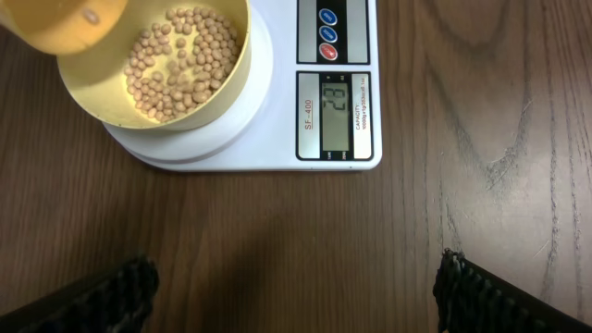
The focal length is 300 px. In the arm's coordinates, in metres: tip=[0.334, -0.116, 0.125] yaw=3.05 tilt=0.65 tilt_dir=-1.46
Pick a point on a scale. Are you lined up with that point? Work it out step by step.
Scale: pixel (299, 125)
Spot straight below the gripper: (323, 243)
Offset right in the image ~ -0.016 m
Offset up in the image ~ 0.085 m
Image right, in the arm's axes = (cos(yaw), sin(yaw)) = (cos(3.05), sin(3.05)) = (-0.996, 0.091)
Image up, in the arm's axes = (-sin(yaw), cos(yaw)) = (-0.091, -0.996)
Move = offset right * image right + offset up * image up = -0.016 * (-0.996, 0.091) + 0.085 * (-0.091, -0.996) = (0.008, -0.086) m
Target = tip + move = (0.334, -0.116) + (0.008, -0.086) = (0.342, -0.202) m
Distance to move = sqrt(0.008**2 + (-0.086)**2) = 0.086 m
Lined up (within 0.02 m)? 0.086 >= 0.02, so no
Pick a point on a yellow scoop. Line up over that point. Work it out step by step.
Yellow scoop: pixel (62, 26)
Spot straight below the gripper: (323, 243)
Offset right in the image ~ -0.116 m
Offset up in the image ~ 0.108 m
Image right, in the arm's axes = (cos(yaw), sin(yaw)) = (cos(3.05), sin(3.05)) = (-0.996, 0.091)
Image up, in the arm's axes = (-sin(yaw), cos(yaw)) = (-0.091, -0.996)
Move = offset right * image right + offset up * image up = -0.116 * (-0.996, 0.091) + 0.108 * (-0.091, -0.996) = (0.106, -0.118) m
Target = tip + move = (0.334, -0.116) + (0.106, -0.118) = (0.440, -0.234) m
Distance to move = sqrt(0.106**2 + (-0.118)**2) = 0.159 m
Lined up already (within 0.02 m)? 0.159 >= 0.02, so no
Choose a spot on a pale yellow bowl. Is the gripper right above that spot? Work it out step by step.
Pale yellow bowl: pixel (91, 69)
Spot straight below the gripper: (323, 243)
Offset right in the image ~ -0.145 m
Offset up in the image ~ 0.112 m
Image right, in the arm's axes = (cos(yaw), sin(yaw)) = (cos(3.05), sin(3.05)) = (-0.996, 0.091)
Image up, in the arm's axes = (-sin(yaw), cos(yaw)) = (-0.091, -0.996)
Move = offset right * image right + offset up * image up = -0.145 * (-0.996, 0.091) + 0.112 * (-0.091, -0.996) = (0.134, -0.125) m
Target = tip + move = (0.334, -0.116) + (0.134, -0.125) = (0.468, -0.241) m
Distance to move = sqrt(0.134**2 + (-0.125)**2) = 0.183 m
Lined up (within 0.02 m)? 0.183 >= 0.02, so no
